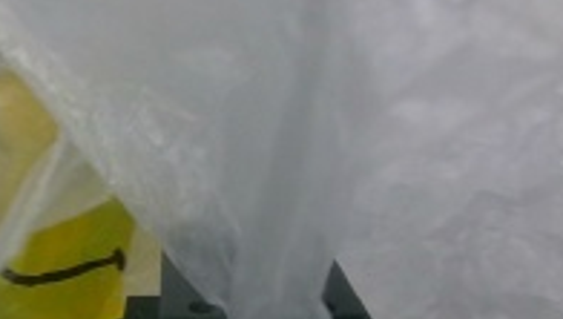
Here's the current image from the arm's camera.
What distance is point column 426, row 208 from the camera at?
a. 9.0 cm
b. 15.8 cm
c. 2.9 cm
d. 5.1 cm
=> b.
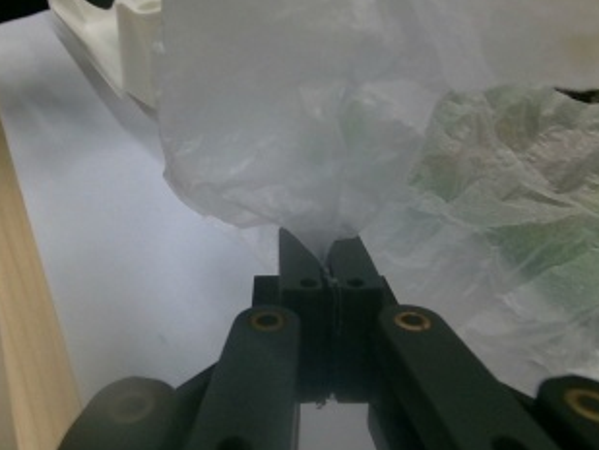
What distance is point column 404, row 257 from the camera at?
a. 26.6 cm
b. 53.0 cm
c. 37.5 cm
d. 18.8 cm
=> d.
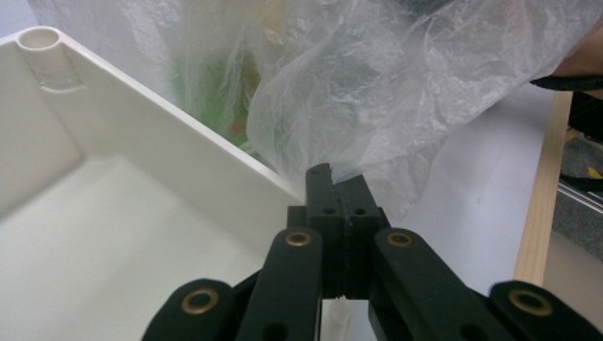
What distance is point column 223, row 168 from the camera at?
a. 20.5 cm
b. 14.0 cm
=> b.
